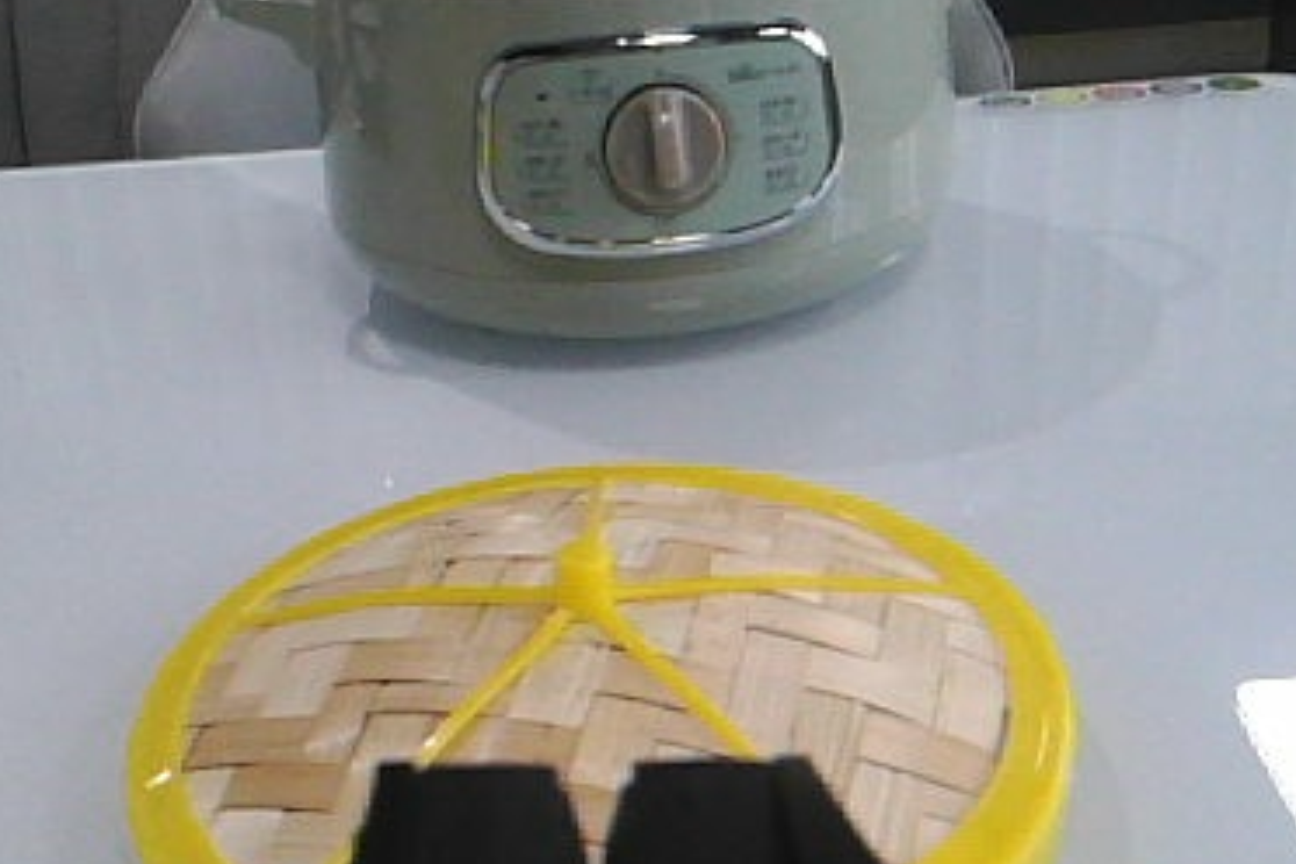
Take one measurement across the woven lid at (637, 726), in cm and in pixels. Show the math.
Actual size ~ 21.7 cm
Edge pixels: (126, 770), (1070, 689)
Size in the image = sqrt((1070 - 126)**2 + (770 - 689)**2) = 947 px
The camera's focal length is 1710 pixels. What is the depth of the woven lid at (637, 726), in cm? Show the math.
Depth = focal length * actual size / size in the image = 1710 * 21.7 / 947 = 39.2 cm
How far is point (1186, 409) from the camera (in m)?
0.56
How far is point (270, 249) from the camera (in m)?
0.75
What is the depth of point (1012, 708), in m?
0.39
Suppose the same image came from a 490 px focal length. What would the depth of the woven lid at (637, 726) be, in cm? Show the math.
Depth = focal length * actual size / size in the image = 490 * 21.7 / 947 = 11.2 cm
